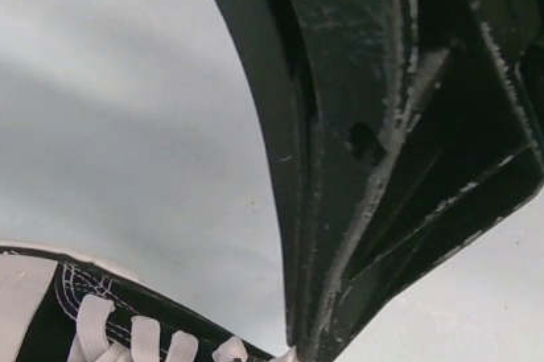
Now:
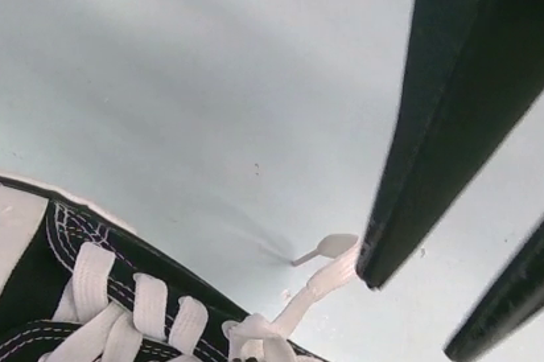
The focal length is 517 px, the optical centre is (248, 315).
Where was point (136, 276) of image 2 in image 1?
[133, 319]
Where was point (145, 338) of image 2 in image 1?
out of view
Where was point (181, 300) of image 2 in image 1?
[174, 335]
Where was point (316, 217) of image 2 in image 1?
hidden
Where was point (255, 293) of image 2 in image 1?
[260, 322]
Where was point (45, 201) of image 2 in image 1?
[55, 263]
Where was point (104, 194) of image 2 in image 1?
[115, 248]
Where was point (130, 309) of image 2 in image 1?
[128, 348]
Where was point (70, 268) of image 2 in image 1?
[75, 318]
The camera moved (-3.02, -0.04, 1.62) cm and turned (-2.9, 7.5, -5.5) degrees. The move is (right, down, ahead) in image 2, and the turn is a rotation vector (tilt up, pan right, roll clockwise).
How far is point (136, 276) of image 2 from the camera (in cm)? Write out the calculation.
In image 1: (133, 319)
Lens distortion: small
Without the rotation = (133, 319) rotated by (2.9, -7.5, 5.5) degrees = (61, 278)
Disparity in x = 61 - 136 = -75 px
Pixels from centre = 61 - 248 = -187 px
Depth = (focal length * move right - pixels from centre * move ahead) / disparity = (517 * (-3.02) - (-187) * 1.62) / (-75) = (-1561.34 - (-302.94)) / (-75) = -1258.4 / (-75) = 16.8 cm
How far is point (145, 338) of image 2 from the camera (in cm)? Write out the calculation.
In image 1: out of view, so can't triangulate
Depth by eye ≈ 16.5 cm
